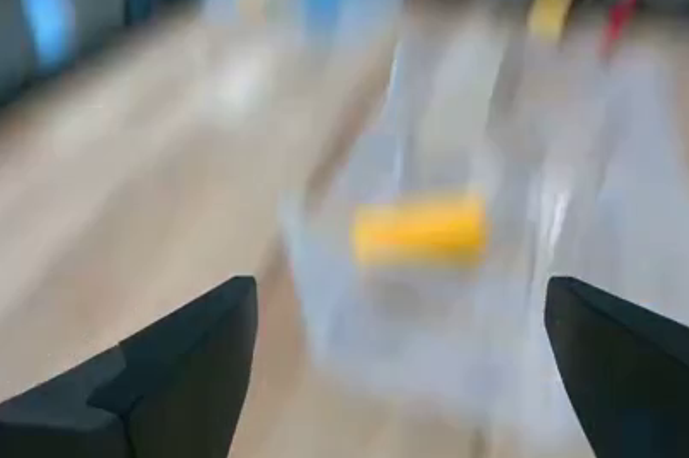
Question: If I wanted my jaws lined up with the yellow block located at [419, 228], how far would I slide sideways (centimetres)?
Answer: Right 2.0 centimetres

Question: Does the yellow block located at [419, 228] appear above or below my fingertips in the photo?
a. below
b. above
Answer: b

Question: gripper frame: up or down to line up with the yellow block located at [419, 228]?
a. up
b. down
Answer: b

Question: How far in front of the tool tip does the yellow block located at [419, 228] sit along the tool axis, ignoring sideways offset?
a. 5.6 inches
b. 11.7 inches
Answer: a

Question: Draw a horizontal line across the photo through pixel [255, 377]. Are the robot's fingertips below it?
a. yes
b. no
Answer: b

